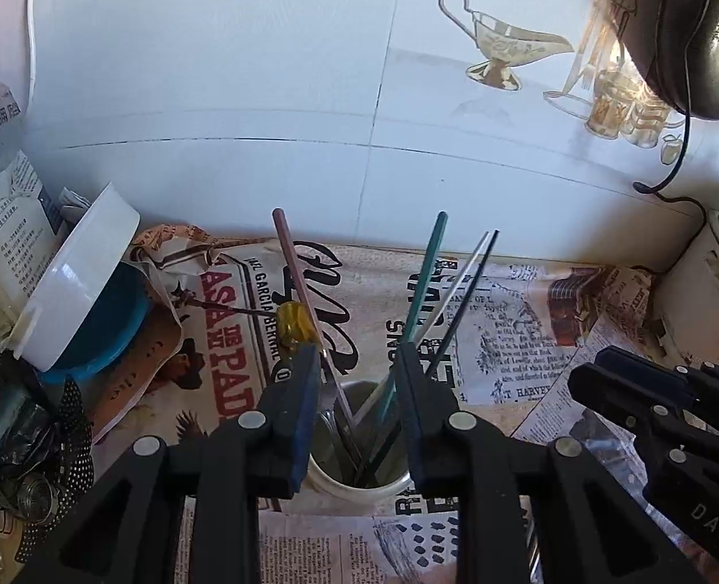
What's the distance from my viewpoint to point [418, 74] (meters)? 0.251
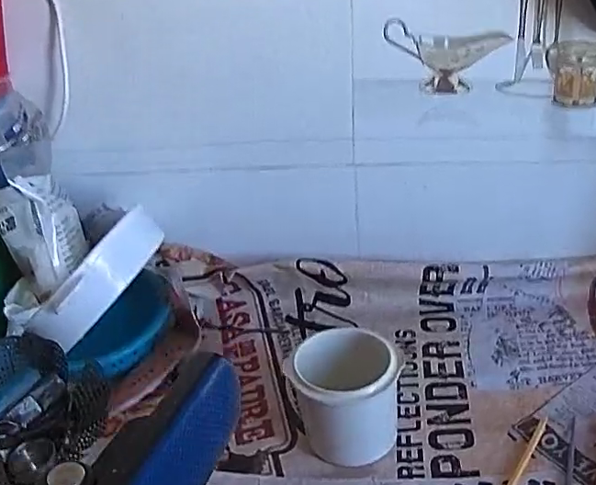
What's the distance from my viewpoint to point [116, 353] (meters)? 0.556
